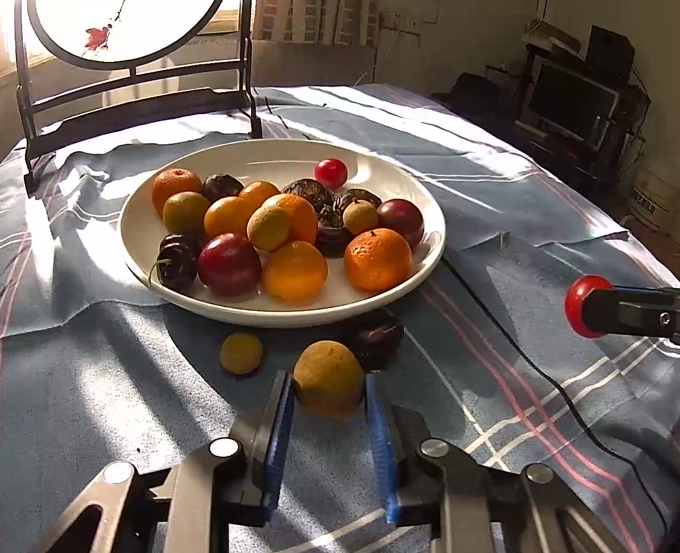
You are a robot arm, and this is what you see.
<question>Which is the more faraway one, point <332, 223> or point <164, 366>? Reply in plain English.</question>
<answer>Point <332, 223>, it's more distant.</answer>
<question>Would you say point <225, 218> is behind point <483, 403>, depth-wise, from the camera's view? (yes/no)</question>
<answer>yes</answer>
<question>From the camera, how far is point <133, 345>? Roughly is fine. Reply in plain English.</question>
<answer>I'd estimate 7 inches.</answer>
